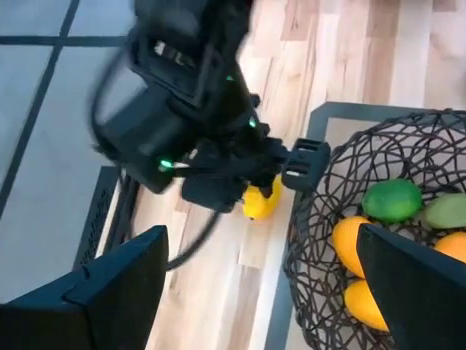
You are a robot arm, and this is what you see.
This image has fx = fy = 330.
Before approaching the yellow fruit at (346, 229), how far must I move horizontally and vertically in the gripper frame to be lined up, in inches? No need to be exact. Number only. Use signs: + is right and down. (5, 5)
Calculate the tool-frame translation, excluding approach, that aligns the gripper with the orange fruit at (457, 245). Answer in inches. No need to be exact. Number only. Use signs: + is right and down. (9, 5)
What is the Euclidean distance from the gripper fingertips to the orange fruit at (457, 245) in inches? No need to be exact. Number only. 13
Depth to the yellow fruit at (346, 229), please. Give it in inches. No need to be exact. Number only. 15
